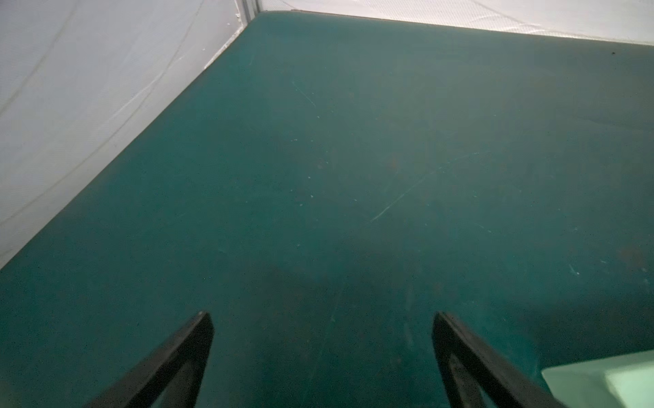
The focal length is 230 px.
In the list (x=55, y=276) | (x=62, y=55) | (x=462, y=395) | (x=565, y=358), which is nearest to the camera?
(x=462, y=395)

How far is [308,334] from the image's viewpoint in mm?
131

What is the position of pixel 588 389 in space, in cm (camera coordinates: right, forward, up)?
(12.8, 11.0, -8.6)

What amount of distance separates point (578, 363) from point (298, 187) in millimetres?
190

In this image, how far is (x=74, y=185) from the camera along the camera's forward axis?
0.733 ft

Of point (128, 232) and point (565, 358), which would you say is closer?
point (565, 358)

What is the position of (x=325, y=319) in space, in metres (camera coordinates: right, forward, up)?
(0.000, 0.134, -0.067)

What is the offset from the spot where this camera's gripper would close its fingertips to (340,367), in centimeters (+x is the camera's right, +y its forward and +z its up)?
(0.8, 2.7, -3.4)

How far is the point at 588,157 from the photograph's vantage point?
19.0 centimetres

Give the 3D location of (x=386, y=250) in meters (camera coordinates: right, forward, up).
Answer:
(0.042, 0.156, -0.033)

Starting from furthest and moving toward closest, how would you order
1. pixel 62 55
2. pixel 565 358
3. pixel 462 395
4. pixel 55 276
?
pixel 62 55 > pixel 55 276 > pixel 565 358 > pixel 462 395

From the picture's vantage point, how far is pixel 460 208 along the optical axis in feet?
0.56

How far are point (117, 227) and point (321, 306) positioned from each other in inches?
6.55

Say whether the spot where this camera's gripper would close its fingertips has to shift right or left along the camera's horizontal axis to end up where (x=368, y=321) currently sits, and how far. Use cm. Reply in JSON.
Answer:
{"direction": "right", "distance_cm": 2.5}

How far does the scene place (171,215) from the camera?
0.18m

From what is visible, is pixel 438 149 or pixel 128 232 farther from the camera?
pixel 438 149

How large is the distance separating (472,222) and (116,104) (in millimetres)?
362

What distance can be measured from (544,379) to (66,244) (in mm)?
312

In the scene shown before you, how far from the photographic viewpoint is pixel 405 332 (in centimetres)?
12.9

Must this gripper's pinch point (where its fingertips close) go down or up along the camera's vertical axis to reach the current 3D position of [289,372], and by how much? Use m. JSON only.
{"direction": "down", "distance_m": 0.036}

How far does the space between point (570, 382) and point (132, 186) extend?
1.029 feet

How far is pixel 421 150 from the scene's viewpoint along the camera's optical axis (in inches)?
8.03

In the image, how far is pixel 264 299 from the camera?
14.2 centimetres

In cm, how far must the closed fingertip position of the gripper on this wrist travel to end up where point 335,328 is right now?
4.2

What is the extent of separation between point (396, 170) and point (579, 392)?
0.15 m

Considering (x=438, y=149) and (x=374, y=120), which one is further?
(x=374, y=120)

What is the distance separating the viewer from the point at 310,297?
0.465ft
